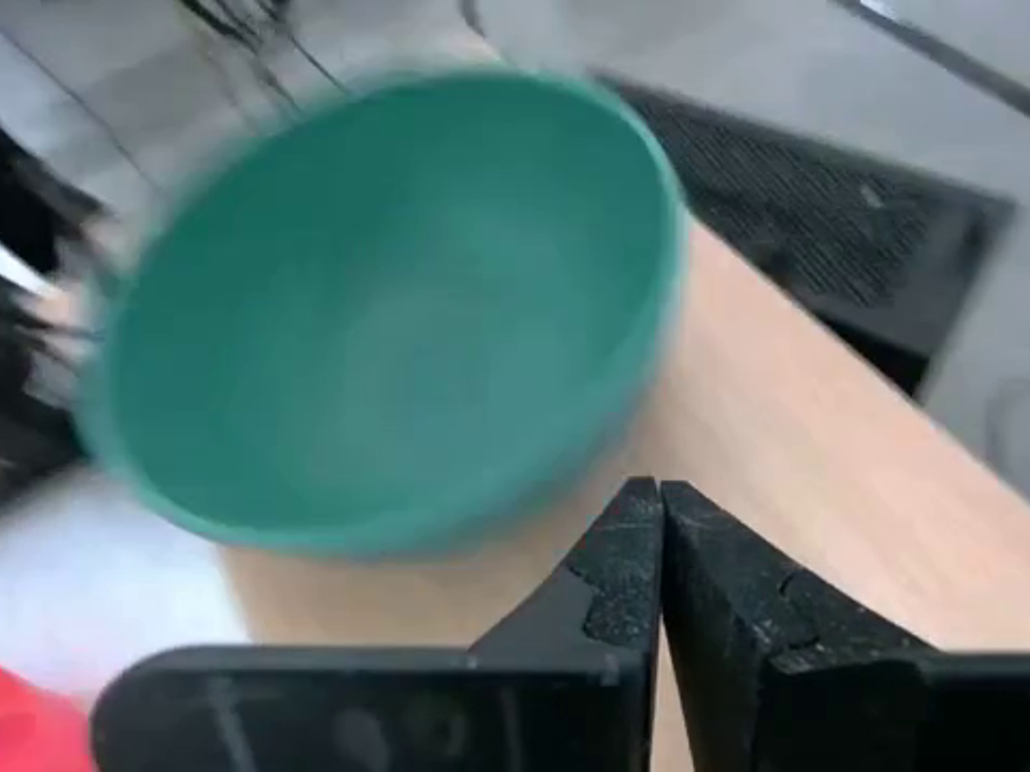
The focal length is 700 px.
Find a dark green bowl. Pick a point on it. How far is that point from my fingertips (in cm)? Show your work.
Where the fingertips would meet: at (660, 508), depth ~ 10.9 cm
Dark green bowl: at (374, 365), depth ~ 21.9 cm
Forward = object depth - fingertip depth = 21.9 - 10.9 = 11.0 cm
Right of the fingertips ~ -8.0 cm
Down from the fingertips ~ -2.6 cm
Distance = sqrt(forward**2 + right**2 + down**2) = sqrt(11.0**2 + (-8.0)**2 + (-2.6)**2) = 13.8 cm
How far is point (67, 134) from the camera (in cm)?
184.4
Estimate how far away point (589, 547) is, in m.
0.080
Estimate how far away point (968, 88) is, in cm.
172.0
